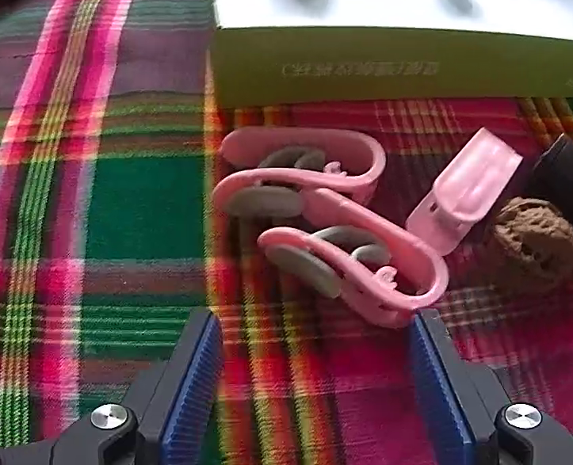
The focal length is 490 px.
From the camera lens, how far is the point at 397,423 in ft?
0.398

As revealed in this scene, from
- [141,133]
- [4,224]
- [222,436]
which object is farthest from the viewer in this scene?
[141,133]

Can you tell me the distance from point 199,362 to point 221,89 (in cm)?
9.5

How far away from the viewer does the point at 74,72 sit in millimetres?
170

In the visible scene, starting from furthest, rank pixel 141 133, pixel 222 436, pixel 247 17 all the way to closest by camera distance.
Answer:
pixel 247 17, pixel 141 133, pixel 222 436

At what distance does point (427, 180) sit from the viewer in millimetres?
162

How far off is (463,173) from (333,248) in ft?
0.150

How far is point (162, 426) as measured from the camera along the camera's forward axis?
78mm

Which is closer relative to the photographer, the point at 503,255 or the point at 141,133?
the point at 503,255

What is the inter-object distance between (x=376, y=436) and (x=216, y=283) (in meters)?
0.061

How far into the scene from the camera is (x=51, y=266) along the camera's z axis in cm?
13.3

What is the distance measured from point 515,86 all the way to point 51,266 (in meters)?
0.184

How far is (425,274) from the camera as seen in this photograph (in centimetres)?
12.6

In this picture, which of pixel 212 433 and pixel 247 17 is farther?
pixel 247 17

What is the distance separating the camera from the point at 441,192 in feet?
0.427

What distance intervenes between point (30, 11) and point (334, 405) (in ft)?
0.680

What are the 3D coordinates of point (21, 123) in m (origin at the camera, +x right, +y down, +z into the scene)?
(-0.098, -0.038, 0.157)

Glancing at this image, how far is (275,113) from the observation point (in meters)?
0.167

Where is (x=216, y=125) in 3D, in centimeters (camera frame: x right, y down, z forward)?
(-2.4, -3.6, 16.2)

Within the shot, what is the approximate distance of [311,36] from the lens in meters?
0.143

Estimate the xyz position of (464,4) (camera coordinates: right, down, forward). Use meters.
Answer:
(0.091, -0.117, 0.219)

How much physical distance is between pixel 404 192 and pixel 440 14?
0.112 metres
